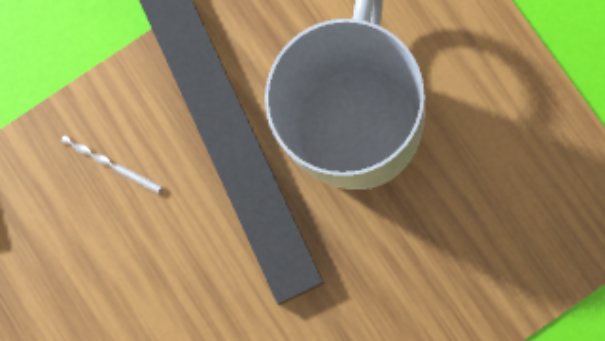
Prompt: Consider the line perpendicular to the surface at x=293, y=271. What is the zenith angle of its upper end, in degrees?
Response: 0

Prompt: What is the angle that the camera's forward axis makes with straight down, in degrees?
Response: 11

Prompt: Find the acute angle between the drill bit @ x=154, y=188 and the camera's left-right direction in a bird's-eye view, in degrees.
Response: 28

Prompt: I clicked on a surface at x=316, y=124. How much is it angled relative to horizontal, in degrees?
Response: 0

